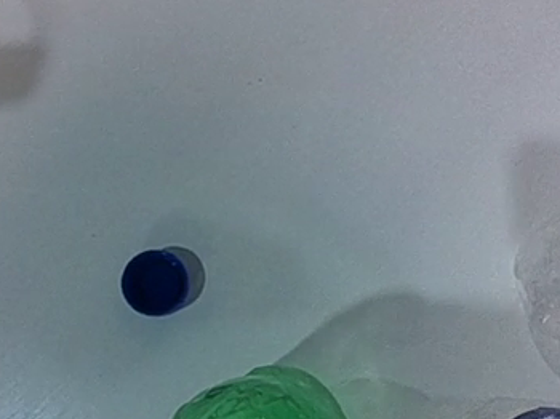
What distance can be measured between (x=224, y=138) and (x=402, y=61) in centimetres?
10.8

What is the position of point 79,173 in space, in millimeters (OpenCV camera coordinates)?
(-102, -20, 266)

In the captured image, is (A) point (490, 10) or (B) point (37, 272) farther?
(A) point (490, 10)

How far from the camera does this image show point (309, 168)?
27.1 centimetres

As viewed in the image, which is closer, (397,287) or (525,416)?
(525,416)

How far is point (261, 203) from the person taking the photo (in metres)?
0.27

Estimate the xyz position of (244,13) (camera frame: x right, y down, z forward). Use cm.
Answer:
(-1.8, -11.1, 29.6)

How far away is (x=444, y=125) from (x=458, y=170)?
2.6cm

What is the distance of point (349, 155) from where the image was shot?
274mm

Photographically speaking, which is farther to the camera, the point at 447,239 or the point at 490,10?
the point at 490,10

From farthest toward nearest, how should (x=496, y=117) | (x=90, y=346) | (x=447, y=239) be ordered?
(x=496, y=117)
(x=447, y=239)
(x=90, y=346)

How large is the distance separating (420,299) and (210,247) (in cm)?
10.4

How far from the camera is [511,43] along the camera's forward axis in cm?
30.1

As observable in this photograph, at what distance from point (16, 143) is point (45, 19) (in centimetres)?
8.1

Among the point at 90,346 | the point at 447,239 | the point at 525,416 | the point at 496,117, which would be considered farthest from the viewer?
the point at 496,117

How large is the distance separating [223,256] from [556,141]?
0.645 ft

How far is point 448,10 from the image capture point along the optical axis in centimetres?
30.5

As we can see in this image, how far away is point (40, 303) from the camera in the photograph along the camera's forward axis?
0.807 ft

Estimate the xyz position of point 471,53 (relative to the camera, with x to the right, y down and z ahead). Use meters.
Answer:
(0.111, -0.091, 0.297)

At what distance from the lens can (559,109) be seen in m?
0.29

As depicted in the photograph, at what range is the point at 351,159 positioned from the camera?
274 mm

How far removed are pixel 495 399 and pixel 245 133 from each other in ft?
0.60

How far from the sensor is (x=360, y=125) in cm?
27.9
